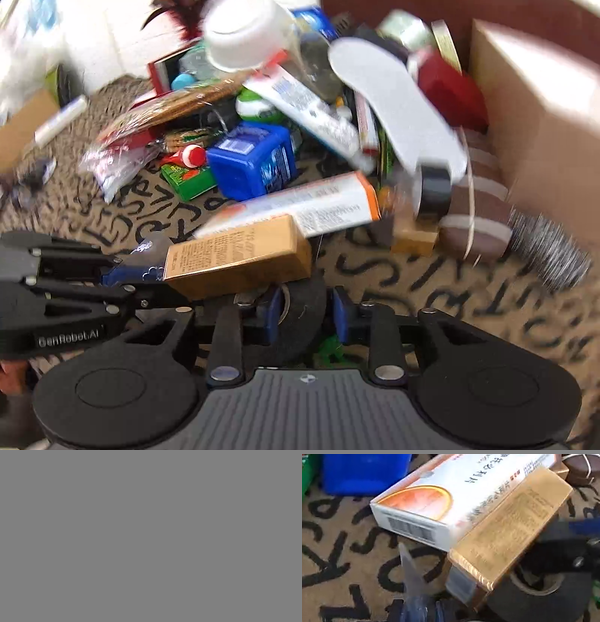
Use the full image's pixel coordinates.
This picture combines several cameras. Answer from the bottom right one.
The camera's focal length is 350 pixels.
width across the gold box at (508, 536): 25 millimeters.
line length the gold box at (508, 536) to the black tape roll at (541, 594): 55 millimeters.
the gold box at (508, 536) depth (from camera): 158 millimeters.
